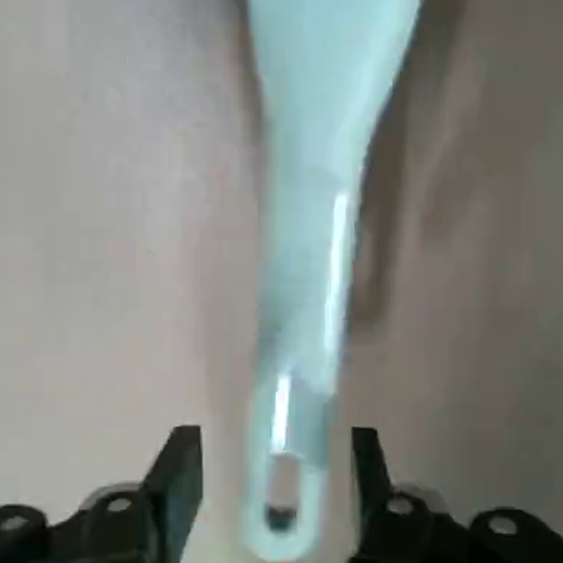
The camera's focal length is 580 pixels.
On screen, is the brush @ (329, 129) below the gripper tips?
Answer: No.
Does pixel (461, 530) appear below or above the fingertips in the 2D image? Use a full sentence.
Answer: Pixel (461, 530) appears below the fingertips in the 2D image.
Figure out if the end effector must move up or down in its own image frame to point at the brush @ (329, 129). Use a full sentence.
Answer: Going by the hand-eye camera, the hand must shift toward the brush @ (329, 129) up.
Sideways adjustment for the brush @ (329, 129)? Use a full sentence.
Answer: I need to move sideways to line up with the brush @ (329, 129), and the move is 1.3 centimetres right.
